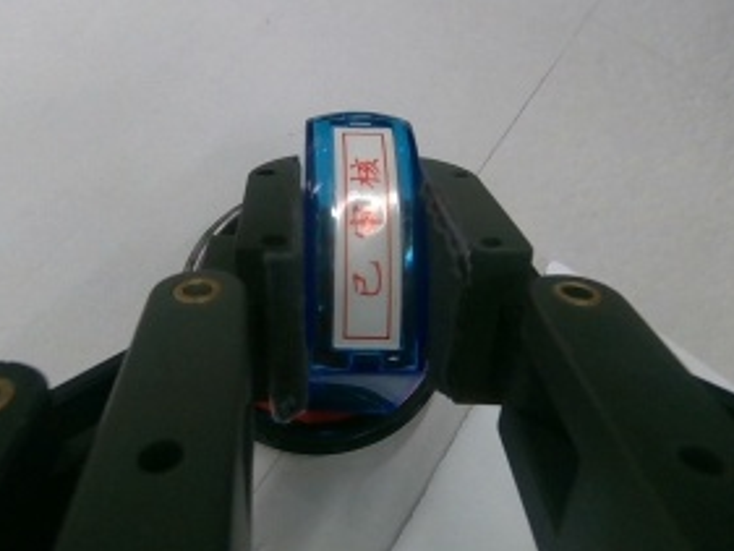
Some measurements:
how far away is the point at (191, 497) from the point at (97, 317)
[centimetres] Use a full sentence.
Going straight from the point at (97, 317) to the point at (191, 497) covers 10.7 centimetres.
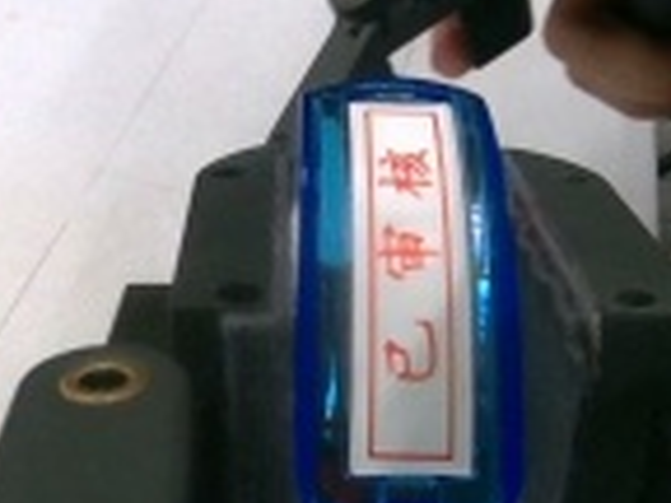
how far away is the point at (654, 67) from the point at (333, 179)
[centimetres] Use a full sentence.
Going straight from the point at (333, 179) to the point at (654, 67) covers 15.7 centimetres.
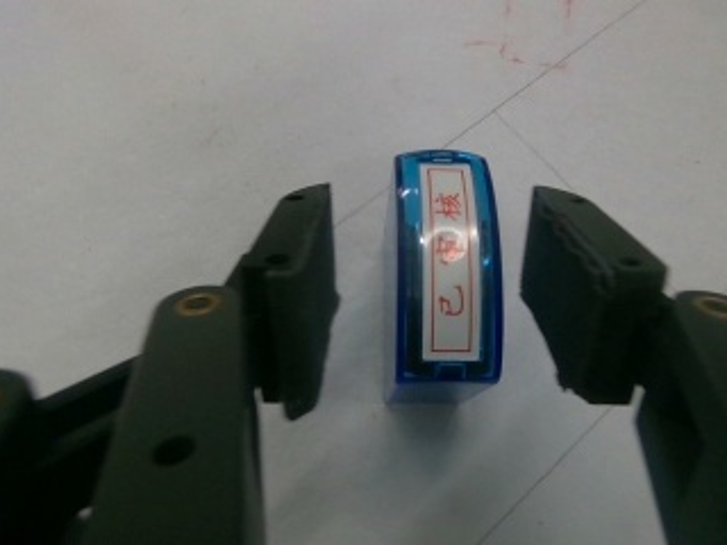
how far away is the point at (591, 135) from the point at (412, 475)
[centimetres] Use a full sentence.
Going straight from the point at (412, 475) to the point at (591, 135) covers 12.2 centimetres.
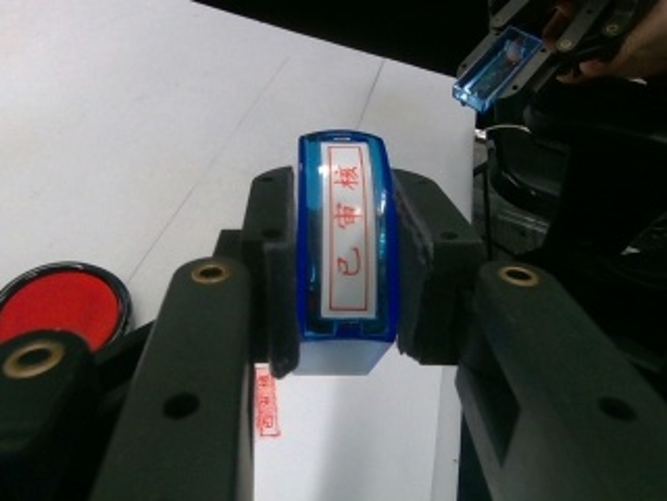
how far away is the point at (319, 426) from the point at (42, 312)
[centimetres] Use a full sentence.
Going straight from the point at (42, 312) to the point at (319, 426) covers 15.1 centimetres.
